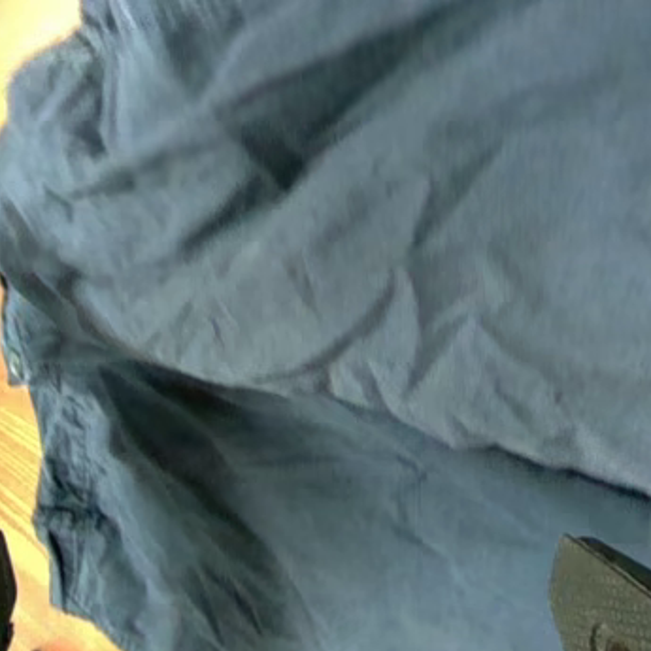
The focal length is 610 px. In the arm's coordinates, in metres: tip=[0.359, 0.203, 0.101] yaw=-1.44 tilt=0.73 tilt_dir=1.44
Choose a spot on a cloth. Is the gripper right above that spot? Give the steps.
Cloth: at (404, 242)
Where the gripper would land: (505, 418)
Error right in the picture ≈ -0.029 m
Error up in the picture ≈ 0.042 m
Picture right, in the arm's axes = (cos(yaw), sin(yaw)) = (cos(-1.44), sin(-1.44)) = (0.130, -0.991)
Picture up, in the arm's axes = (-sin(yaw), cos(yaw)) = (0.991, 0.130)
Move = error right · picture right + error up · picture up = -0.029 · (0.130, -0.991) + 0.042 · (0.991, 0.130) = (0.038, 0.034) m
Goal = tip + move = (0.359, 0.203) + (0.038, 0.034) = (0.397, 0.237) m
Distance to move = √(0.038² + 0.034²) = 0.051 m
Lined up (within 0.02 m)? 0.051 ≥ 0.02, so no
